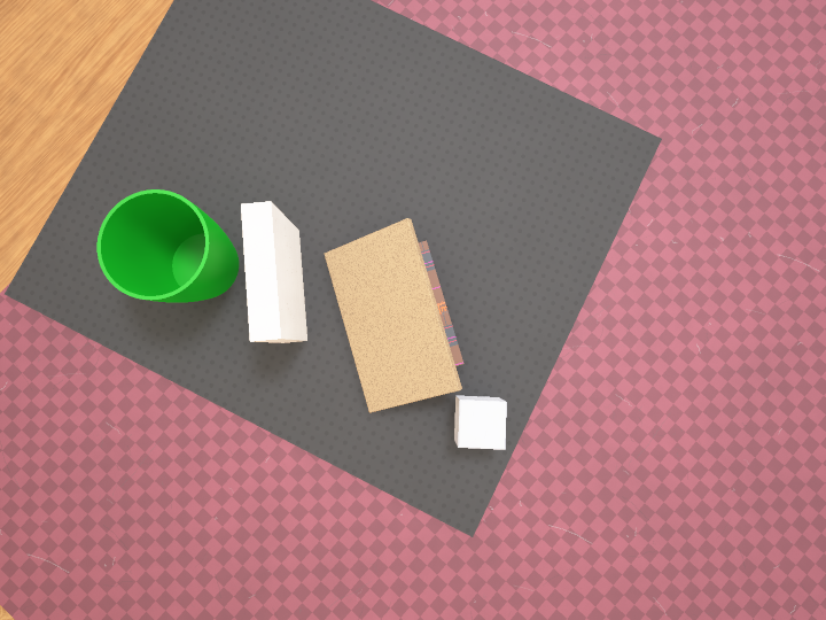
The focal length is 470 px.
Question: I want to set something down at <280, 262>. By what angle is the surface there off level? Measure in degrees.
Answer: 89

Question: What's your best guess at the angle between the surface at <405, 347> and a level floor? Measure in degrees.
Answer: 24

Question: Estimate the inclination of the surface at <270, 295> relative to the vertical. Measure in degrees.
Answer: 90

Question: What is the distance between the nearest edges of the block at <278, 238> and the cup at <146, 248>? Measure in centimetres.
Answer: 2.2

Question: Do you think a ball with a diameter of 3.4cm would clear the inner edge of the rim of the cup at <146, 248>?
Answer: Yes.

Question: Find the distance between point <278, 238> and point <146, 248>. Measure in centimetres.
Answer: 11.6

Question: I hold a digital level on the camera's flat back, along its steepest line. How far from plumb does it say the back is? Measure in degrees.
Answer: 85

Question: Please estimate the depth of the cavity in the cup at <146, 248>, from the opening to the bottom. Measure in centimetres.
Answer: 7.7

